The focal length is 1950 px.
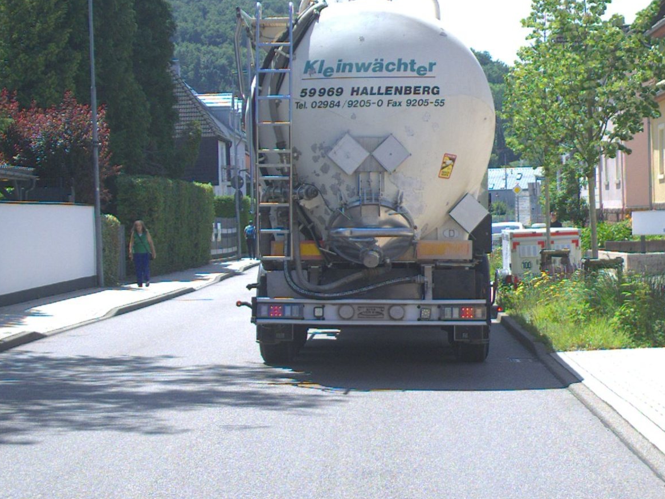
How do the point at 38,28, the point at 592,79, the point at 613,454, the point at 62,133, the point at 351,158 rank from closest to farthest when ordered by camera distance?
the point at 613,454
the point at 351,158
the point at 592,79
the point at 62,133
the point at 38,28

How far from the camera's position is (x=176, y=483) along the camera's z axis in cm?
1150

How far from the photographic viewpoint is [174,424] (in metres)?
15.0

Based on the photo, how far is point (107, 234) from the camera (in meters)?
44.4

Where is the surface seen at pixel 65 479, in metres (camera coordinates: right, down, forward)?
(-1.61, 1.37, 11.83)

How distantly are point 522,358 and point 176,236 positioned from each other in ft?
115

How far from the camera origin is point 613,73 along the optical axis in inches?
942

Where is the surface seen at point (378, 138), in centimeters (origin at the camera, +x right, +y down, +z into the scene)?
(44, -105, 1861)

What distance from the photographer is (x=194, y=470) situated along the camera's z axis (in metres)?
12.2

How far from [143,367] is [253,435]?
22.9 ft

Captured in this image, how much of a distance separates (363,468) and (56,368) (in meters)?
9.64

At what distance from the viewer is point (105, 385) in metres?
18.6

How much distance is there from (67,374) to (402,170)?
4363 mm

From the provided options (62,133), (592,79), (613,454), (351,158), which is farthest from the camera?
(62,133)

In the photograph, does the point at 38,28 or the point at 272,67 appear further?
the point at 38,28

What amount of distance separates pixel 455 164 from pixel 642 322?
4941 millimetres

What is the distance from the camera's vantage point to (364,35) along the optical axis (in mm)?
18847

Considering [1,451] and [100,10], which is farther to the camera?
[100,10]

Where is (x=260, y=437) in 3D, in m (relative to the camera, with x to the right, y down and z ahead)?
(-0.52, 1.35, 14.11)

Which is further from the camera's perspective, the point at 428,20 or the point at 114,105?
the point at 114,105

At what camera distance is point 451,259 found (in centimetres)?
1938

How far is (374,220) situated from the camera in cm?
1879

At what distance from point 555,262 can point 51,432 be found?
749 inches
